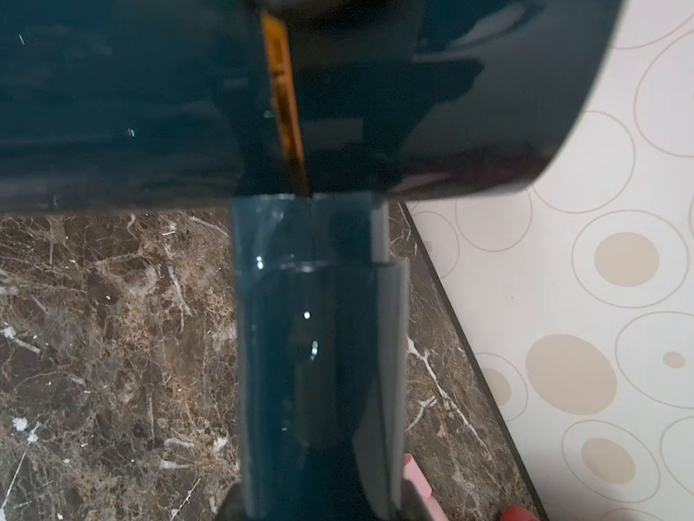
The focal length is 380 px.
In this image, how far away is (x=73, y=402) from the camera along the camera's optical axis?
276 mm

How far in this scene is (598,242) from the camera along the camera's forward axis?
46.0cm

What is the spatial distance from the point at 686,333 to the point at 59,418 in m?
0.594

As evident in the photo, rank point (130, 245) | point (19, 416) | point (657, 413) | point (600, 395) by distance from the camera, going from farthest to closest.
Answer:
1. point (600, 395)
2. point (657, 413)
3. point (130, 245)
4. point (19, 416)

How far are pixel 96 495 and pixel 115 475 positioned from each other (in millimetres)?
16

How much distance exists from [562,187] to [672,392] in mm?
243

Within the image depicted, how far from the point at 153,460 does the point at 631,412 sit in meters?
0.531

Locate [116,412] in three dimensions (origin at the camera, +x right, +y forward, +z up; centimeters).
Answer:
(-18.7, 29.0, -11.5)

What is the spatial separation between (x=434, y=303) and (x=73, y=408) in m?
0.440

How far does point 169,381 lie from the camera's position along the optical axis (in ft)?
1.049

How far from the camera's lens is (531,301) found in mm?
527

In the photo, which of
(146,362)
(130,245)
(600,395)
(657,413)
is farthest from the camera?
(600,395)

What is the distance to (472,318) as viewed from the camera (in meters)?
0.595

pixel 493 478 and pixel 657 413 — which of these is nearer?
pixel 657 413

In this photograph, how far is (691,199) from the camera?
39.7 centimetres

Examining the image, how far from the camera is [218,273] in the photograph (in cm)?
38.0

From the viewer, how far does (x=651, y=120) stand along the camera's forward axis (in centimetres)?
40.5

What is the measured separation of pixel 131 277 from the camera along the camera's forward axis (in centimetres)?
33.1

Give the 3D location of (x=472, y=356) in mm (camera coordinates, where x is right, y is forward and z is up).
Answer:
(188, 585, -137)

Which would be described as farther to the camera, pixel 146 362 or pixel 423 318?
pixel 423 318

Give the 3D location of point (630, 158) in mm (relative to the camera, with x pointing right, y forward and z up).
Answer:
(291, 423, 96)

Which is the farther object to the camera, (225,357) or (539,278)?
(539,278)

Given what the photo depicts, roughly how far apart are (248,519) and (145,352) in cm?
30.0
